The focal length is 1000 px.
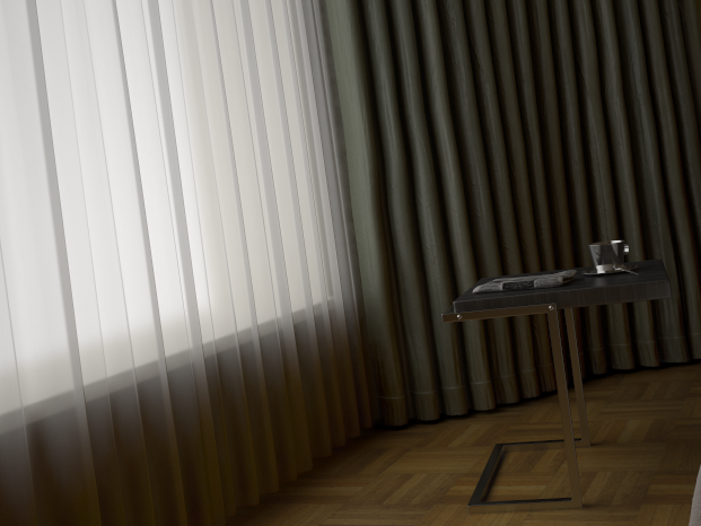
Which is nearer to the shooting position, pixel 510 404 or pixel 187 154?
pixel 187 154

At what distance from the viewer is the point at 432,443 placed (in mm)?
3191

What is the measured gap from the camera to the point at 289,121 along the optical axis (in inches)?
121

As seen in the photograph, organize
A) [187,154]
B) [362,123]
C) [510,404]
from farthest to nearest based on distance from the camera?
[510,404] > [362,123] > [187,154]

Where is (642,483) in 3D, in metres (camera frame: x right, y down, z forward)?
(0.73, 0.55, 2.52)

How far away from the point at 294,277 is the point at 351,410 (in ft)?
1.69

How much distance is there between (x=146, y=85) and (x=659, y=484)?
1.59 metres

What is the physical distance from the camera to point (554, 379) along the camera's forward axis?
3611 millimetres

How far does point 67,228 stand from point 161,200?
31 centimetres

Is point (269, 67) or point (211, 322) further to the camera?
point (269, 67)

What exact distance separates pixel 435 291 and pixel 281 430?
845 mm

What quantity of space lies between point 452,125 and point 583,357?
102cm

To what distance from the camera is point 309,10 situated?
10.7ft

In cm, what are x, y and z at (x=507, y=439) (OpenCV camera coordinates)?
(48, 54, 311)

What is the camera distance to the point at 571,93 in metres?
3.66

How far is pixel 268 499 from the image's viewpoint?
2.84m

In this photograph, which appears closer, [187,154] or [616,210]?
[187,154]

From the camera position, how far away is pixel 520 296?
2.41 metres

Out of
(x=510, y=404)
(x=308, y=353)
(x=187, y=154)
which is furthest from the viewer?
(x=510, y=404)

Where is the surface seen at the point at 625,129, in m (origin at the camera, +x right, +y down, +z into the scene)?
(1.04, -0.50, 3.71)

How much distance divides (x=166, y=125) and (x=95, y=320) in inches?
21.8

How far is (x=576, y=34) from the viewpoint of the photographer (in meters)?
3.70

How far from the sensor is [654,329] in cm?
376
